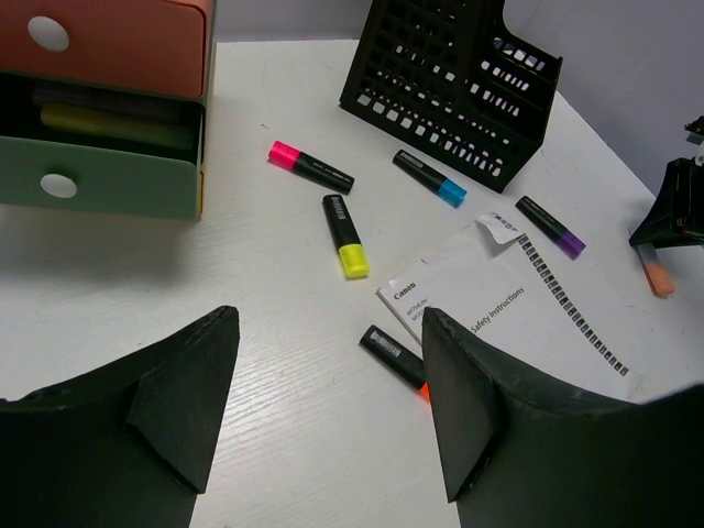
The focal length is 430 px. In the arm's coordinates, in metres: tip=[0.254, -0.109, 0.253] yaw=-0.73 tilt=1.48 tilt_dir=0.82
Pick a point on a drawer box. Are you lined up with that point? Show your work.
Drawer box: at (145, 46)
Where the gripper would land if lowered straight down: (249, 452)
Gap right in the image ≈ -0.117 m
Gap up in the image ≈ 0.209 m
Image right, in the arm's axes = (cos(yaw), sin(yaw)) = (cos(-0.73), sin(-0.73)) = (0.745, -0.667)
Image up, in the arm's axes = (-sin(yaw), cos(yaw)) = (0.667, 0.745)
Move = gap right * image right + gap up * image up = -0.117 * (0.745, -0.667) + 0.209 * (0.667, 0.745) = (0.052, 0.234) m
Target = tip + move = (0.254, -0.109) + (0.052, 0.234) = (0.306, 0.125) m
Length of the move = sqrt(0.052^2 + 0.234^2) = 0.240 m
Lined up (within 0.02 m)? 0.240 >= 0.02, so no
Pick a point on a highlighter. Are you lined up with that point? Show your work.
Highlighter: at (345, 237)
Where the gripper would land if lowered straight down: (249, 452)
Gap right in the image ≈ 0.072 m
Gap up in the image ≈ 0.219 m
Image right, in the arm's axes = (cos(yaw), sin(yaw)) = (cos(-0.73), sin(-0.73)) = (0.745, -0.667)
Image up, in the arm's axes = (-sin(yaw), cos(yaw)) = (0.667, 0.745)
Move = gap right * image right + gap up * image up = 0.072 * (0.745, -0.667) + 0.219 * (0.667, 0.745) = (0.200, 0.115) m
Target = tip + move = (0.254, -0.109) + (0.200, 0.115) = (0.454, 0.006) m
Length of the move = sqrt(0.200^2 + 0.115^2) = 0.231 m
Lined up (within 0.02 m)? 0.231 >= 0.02, so no
